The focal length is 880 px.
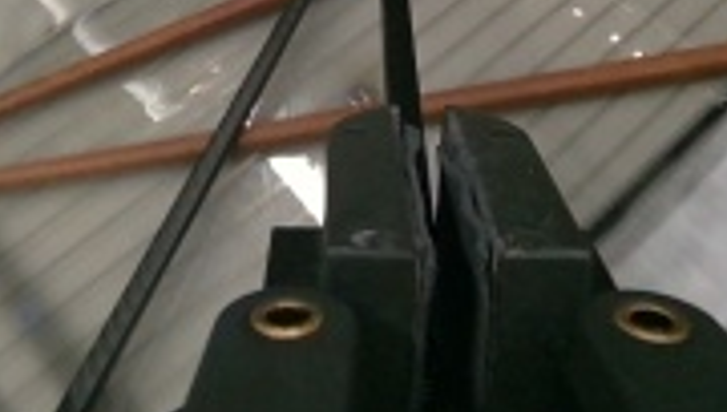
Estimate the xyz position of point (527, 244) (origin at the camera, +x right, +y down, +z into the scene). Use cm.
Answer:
(1.4, 0.3, 7.6)

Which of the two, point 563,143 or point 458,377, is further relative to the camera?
point 563,143

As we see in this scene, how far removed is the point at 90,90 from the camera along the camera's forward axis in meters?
0.228

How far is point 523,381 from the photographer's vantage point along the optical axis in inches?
3.12

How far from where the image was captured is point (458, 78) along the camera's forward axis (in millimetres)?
232

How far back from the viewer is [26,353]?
19.9 centimetres

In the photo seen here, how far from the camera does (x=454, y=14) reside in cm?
24.2

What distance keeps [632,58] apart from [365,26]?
72mm

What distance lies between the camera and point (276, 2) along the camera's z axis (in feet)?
0.784

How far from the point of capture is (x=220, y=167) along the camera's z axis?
0.690 feet

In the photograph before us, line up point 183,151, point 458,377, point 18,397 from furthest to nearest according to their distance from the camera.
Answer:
point 183,151 > point 18,397 > point 458,377

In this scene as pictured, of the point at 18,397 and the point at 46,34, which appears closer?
the point at 18,397

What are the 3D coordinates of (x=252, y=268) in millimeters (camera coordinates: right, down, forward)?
(-26, 14, 207)

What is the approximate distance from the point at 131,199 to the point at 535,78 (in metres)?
0.108

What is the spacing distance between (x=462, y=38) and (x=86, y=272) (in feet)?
0.378

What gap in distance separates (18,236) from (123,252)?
0.088ft

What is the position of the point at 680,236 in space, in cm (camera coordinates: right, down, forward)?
(7.6, 0.7, 21.5)

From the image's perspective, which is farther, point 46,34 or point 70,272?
point 46,34

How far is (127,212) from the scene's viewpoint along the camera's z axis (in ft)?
0.702

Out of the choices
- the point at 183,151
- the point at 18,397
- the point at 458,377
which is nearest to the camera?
the point at 458,377

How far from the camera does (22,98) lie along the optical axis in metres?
0.223

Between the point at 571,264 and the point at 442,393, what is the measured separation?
0.87 inches

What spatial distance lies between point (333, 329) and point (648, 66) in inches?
7.21
